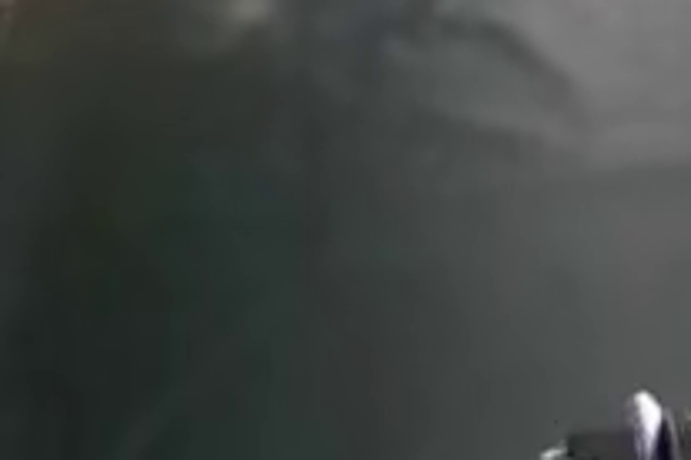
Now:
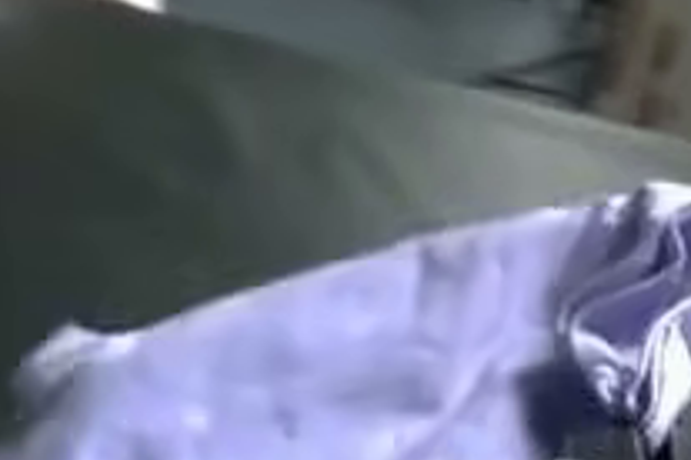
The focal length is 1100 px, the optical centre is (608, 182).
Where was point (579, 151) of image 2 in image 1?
out of view
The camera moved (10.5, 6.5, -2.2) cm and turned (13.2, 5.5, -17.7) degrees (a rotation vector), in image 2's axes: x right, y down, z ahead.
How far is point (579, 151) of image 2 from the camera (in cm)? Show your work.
In image 1: out of view, so can't triangulate
Depth by eye ≈ 59.5 cm
